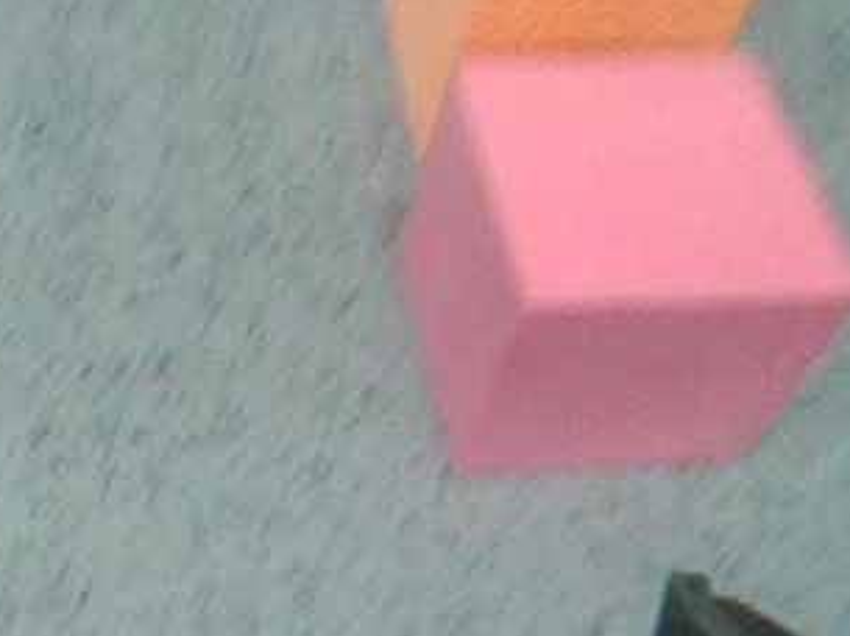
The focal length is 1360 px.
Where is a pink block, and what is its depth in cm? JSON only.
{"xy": [631, 266], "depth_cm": 22.9}
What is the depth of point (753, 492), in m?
0.275
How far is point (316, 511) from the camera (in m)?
0.264
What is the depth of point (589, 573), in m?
0.262
